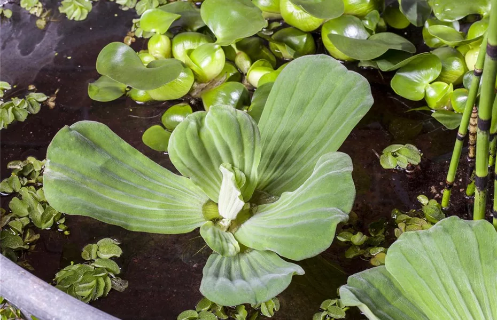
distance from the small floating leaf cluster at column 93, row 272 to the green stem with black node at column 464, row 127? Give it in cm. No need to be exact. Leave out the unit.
25
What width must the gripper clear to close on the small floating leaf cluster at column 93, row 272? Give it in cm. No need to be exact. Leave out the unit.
3
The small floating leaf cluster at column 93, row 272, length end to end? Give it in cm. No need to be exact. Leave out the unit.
4
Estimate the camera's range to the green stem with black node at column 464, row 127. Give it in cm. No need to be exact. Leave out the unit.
51
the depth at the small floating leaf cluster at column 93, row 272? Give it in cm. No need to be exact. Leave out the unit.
54
